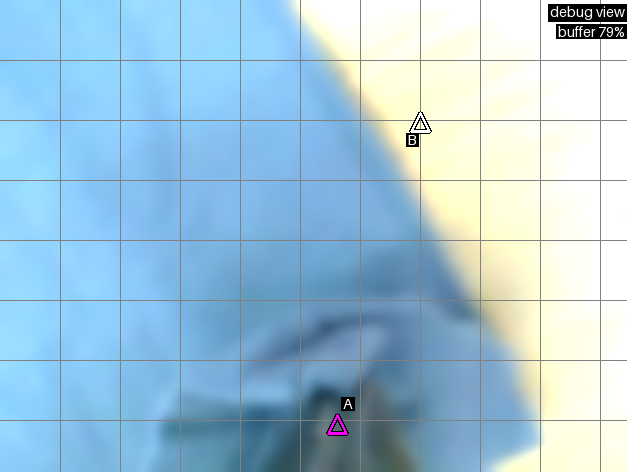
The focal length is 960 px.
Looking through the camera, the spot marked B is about 19.5cm away.
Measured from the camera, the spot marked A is 12.6cm away.
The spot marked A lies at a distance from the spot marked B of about 8.6cm.
